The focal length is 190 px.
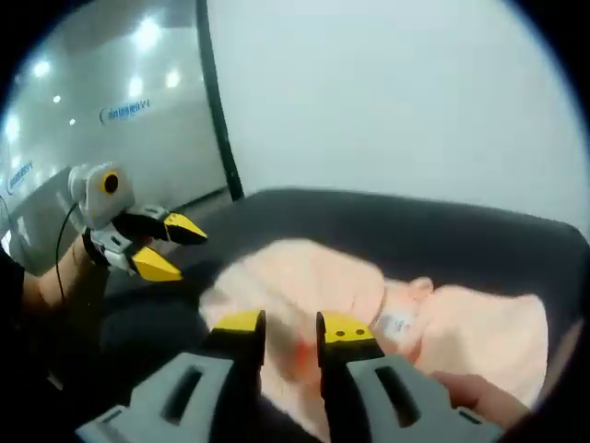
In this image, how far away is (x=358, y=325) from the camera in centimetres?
8.8

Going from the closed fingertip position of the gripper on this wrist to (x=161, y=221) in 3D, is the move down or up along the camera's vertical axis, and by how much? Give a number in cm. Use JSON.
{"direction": "up", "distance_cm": 5.4}

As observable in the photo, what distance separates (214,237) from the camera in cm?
45.2

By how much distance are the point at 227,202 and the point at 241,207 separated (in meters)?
0.37

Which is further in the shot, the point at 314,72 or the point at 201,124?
the point at 201,124

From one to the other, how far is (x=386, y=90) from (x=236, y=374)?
537 mm

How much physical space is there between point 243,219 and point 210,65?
0.84 meters

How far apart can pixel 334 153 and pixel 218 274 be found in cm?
44.9

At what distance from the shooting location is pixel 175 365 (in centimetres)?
4.6

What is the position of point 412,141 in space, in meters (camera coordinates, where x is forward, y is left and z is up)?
(0.376, -0.284, 0.190)

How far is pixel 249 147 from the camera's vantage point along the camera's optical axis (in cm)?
78.3

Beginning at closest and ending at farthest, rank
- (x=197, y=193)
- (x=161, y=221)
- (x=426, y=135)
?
(x=161, y=221) < (x=426, y=135) < (x=197, y=193)

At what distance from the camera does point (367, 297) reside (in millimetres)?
186

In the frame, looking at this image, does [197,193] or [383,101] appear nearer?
[383,101]

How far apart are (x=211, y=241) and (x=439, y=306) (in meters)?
0.45

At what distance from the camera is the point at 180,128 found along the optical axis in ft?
2.31

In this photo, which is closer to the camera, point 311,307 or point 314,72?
point 311,307

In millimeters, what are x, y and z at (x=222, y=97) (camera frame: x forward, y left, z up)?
(753, 344, 595)

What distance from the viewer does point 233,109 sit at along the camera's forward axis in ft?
2.44

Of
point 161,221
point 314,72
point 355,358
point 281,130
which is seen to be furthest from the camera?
point 281,130

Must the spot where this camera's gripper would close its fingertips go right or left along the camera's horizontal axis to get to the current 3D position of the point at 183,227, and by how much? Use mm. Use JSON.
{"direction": "left", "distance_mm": 134}

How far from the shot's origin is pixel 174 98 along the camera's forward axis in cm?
63.5

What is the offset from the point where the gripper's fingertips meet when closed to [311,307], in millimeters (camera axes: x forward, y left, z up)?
(64, -7, -37)

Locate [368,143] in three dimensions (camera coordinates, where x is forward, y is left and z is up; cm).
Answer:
(45.8, -19.5, 20.4)

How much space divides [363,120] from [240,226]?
42.5cm

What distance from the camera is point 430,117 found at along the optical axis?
31.6cm

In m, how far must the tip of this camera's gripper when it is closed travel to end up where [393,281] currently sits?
0.14
